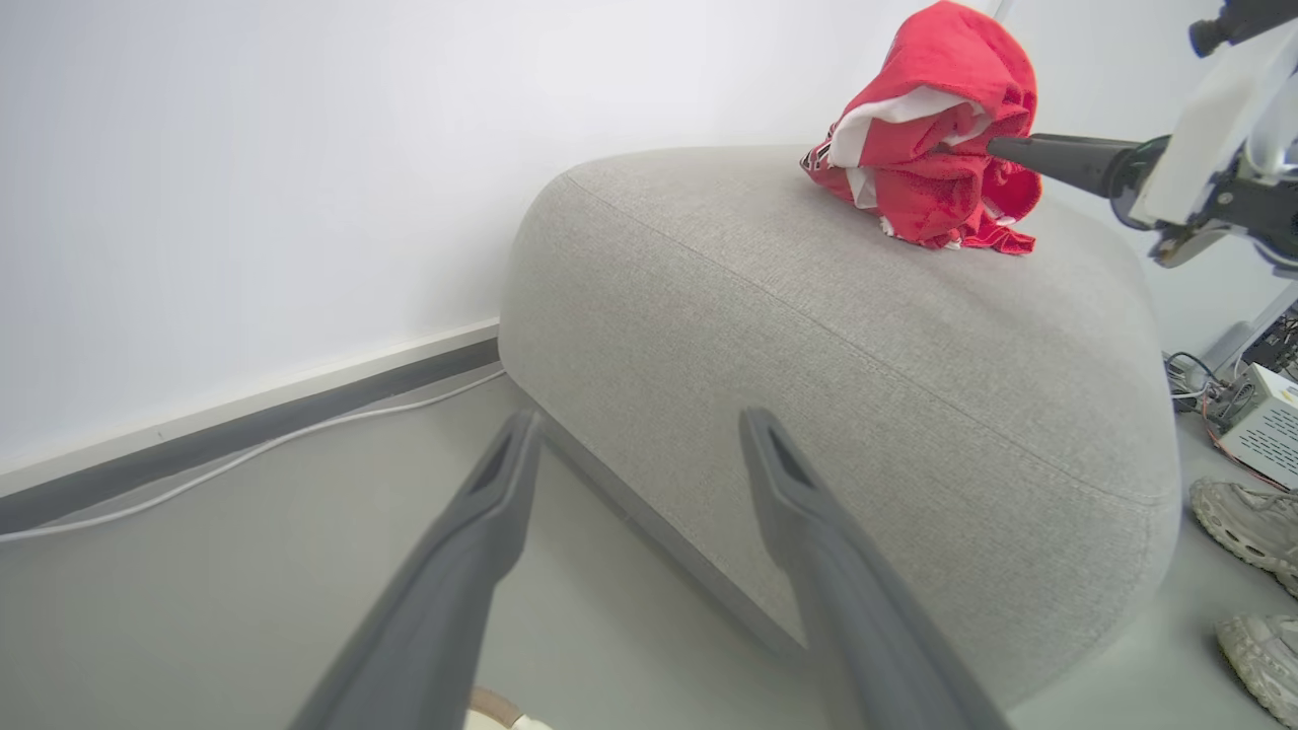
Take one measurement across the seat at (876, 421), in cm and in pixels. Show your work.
True size ≈ 54.7 cm
Opposite edges: (499, 334), (1180, 492)
Size in pixels = √((1180 - 499)² + (492 - 334)²) = 699 px
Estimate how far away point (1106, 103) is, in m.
1.09
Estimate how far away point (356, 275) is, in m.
0.53
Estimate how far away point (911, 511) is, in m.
0.29
